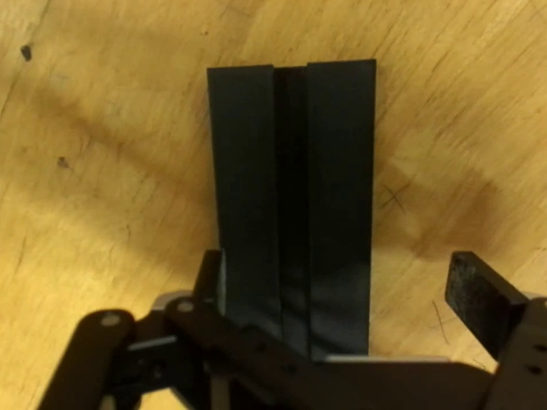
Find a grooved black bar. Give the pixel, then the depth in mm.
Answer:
(295,199), 178 mm

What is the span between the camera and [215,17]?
6.58 inches

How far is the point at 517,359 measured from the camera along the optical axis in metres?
0.089

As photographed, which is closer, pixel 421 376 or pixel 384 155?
pixel 421 376

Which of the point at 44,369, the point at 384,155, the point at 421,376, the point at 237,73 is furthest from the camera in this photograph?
the point at 44,369

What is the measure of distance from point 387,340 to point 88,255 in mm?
148

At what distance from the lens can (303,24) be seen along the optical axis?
0.547 feet

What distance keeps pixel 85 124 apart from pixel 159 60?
0.043 meters

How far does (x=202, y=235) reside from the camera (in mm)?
191

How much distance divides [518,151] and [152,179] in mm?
156

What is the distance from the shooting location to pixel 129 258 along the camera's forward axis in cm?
19.5

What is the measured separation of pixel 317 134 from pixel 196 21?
0.067 meters

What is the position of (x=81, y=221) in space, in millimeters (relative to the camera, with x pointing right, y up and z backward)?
(-89, -8, -191)

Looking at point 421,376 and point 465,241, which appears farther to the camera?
point 465,241

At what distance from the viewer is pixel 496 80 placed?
170mm

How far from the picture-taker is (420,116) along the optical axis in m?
0.175

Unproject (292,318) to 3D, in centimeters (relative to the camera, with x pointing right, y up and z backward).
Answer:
(0.9, -5.2, -19.1)

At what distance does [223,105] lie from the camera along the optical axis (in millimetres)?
162
